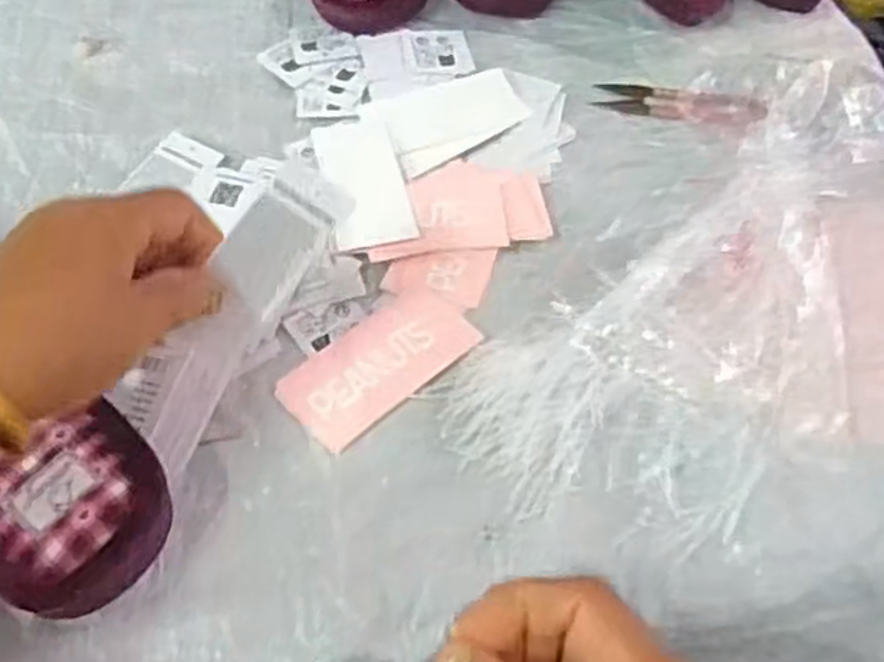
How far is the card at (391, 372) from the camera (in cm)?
45.5
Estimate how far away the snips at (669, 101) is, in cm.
55.1
